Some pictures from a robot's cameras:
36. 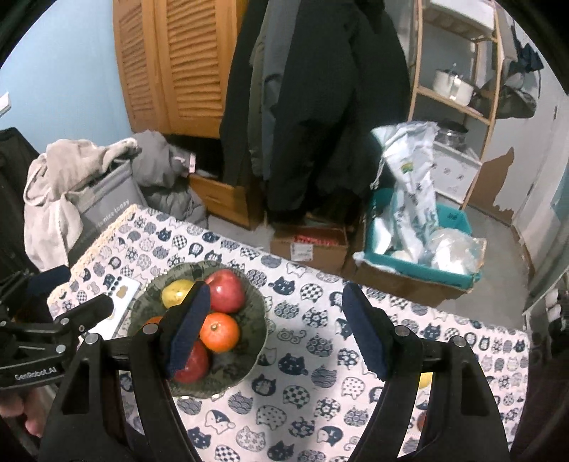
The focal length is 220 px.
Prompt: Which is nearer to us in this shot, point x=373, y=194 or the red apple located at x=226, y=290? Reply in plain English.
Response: The closer one is the red apple located at x=226, y=290.

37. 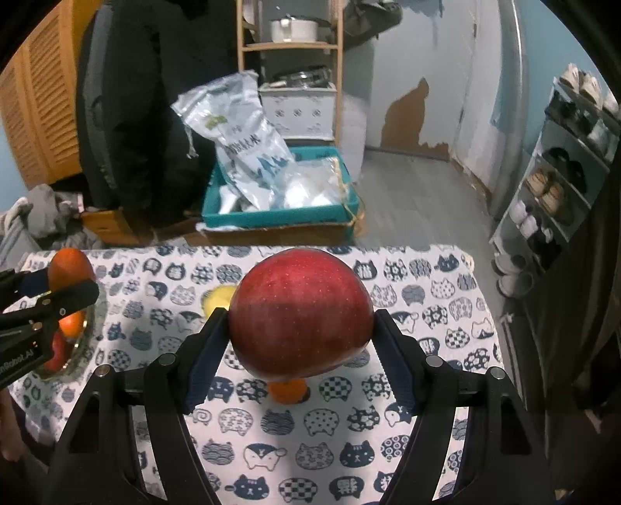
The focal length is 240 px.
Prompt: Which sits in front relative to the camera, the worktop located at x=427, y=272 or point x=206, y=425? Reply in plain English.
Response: Point x=206, y=425 sits closer.

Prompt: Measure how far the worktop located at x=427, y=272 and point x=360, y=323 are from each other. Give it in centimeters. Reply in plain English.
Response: About 31.7 centimetres.

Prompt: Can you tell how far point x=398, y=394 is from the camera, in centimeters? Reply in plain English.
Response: 7.4 centimetres, roughly.

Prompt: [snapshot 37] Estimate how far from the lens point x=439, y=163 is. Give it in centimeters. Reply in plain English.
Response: About 145.0 centimetres.

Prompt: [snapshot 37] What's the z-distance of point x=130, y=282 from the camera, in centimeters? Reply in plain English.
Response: 33.8 centimetres from the camera.

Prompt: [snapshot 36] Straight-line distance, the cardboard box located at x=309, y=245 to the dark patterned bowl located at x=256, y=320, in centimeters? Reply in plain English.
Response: Just about 41.6 centimetres.

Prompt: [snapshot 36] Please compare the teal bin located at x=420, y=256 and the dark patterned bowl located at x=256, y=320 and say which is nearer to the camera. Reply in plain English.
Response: The dark patterned bowl is the nearer one.

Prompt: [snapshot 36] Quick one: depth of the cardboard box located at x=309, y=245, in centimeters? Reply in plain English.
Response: The cardboard box located at x=309, y=245 sits about 72.6 centimetres away.

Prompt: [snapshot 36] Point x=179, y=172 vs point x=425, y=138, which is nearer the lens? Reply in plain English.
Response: Point x=425, y=138.

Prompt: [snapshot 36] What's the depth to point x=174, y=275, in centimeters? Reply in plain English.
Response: Looks like 39.0 centimetres.

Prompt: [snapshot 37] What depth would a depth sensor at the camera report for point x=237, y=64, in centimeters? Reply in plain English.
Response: Roughly 55.5 centimetres from the viewpoint.

